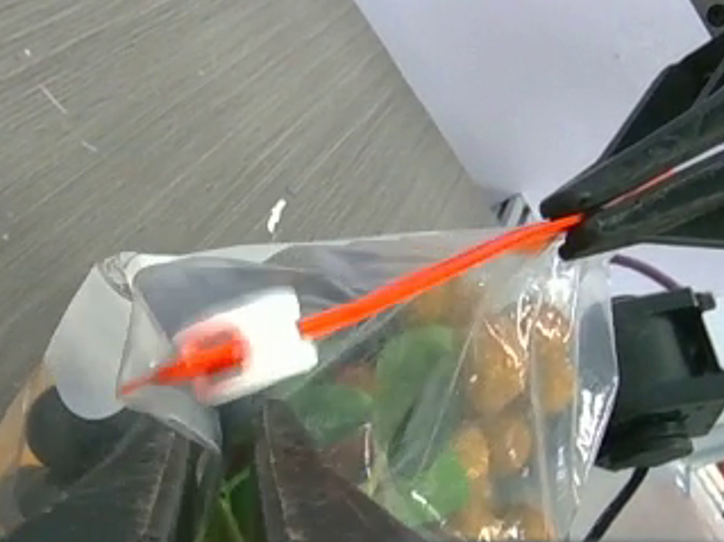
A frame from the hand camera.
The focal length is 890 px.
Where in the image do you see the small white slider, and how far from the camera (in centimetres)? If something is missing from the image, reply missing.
(250, 354), 13.9 centimetres
